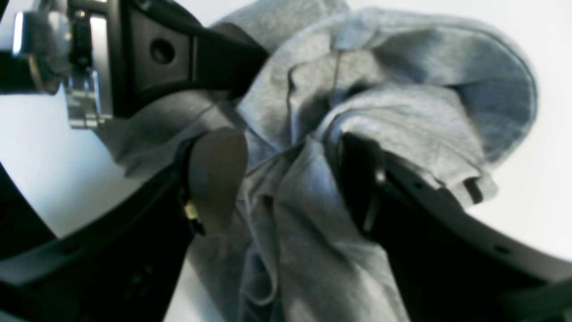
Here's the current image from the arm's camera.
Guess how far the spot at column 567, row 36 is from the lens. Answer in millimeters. Looks like 202mm.
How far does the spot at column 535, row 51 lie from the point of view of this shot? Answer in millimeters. 202mm.
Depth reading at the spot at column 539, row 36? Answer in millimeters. 202mm from the camera.
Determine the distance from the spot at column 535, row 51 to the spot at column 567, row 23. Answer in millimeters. approx 39mm
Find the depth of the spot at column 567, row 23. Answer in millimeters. Estimated at 201mm.
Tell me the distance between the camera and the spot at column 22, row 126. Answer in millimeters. The spot at column 22, row 126 sits about 194mm away.
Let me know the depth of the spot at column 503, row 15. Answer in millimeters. 201mm.
